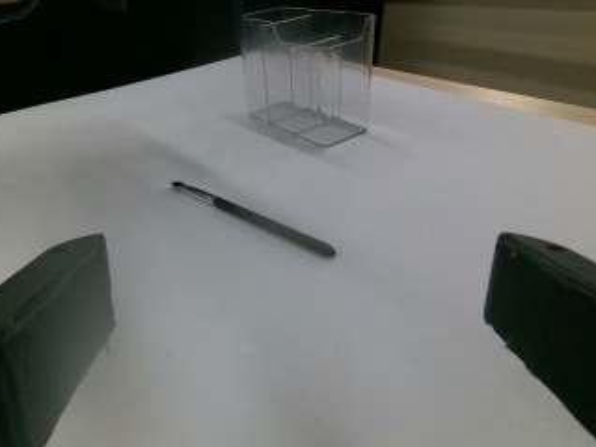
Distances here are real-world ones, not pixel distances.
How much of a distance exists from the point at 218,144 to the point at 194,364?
24.6 centimetres

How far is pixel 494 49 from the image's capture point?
1.337 meters

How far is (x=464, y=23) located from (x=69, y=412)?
1539mm

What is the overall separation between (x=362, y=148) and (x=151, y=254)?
0.202 meters

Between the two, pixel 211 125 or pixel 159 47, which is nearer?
pixel 211 125

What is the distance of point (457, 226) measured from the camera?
10.26 inches

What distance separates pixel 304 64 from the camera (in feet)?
1.098

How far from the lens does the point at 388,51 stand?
1.577 m

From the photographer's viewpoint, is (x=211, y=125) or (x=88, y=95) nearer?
(x=211, y=125)

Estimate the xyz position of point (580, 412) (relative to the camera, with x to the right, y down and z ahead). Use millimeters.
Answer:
(45, 31, 69)

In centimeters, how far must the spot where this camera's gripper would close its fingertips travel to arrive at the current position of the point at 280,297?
10.9

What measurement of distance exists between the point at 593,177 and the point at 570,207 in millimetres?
50

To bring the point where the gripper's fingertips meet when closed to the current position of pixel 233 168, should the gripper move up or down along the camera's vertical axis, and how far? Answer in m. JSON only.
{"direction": "up", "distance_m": 0.053}

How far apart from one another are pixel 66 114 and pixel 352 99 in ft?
1.196

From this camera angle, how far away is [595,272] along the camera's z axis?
7.0 centimetres

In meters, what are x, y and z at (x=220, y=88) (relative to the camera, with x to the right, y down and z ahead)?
(-0.103, -0.178, 0.526)

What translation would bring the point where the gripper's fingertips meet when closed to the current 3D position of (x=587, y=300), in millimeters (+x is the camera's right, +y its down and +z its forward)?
(45, 5, -47)

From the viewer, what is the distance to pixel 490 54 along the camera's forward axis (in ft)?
4.435

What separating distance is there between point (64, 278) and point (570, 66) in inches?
59.09

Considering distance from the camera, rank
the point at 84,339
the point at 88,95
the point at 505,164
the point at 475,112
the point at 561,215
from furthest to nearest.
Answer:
the point at 88,95
the point at 475,112
the point at 505,164
the point at 561,215
the point at 84,339

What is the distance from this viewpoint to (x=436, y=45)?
1.453 meters

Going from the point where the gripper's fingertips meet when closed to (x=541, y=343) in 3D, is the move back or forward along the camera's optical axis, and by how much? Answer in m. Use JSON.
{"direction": "back", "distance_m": 0.037}

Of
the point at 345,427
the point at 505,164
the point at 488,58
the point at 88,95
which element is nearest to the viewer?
the point at 345,427

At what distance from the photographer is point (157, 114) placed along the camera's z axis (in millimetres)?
462

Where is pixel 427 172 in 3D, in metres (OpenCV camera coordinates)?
(0.098, -0.039, 0.318)

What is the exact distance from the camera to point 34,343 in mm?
53
